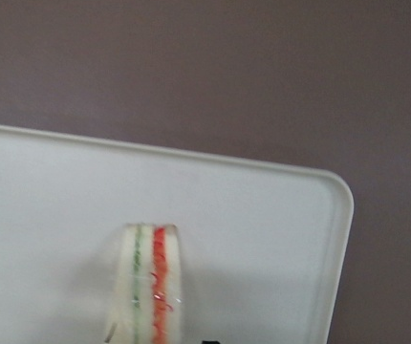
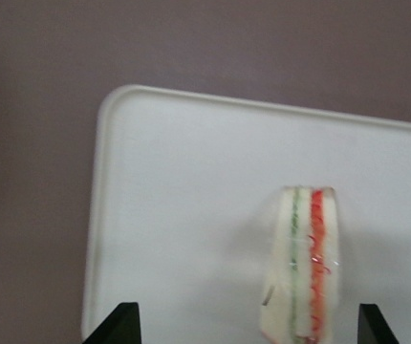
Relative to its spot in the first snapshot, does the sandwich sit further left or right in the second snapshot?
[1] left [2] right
2
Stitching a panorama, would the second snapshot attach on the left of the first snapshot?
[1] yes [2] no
1
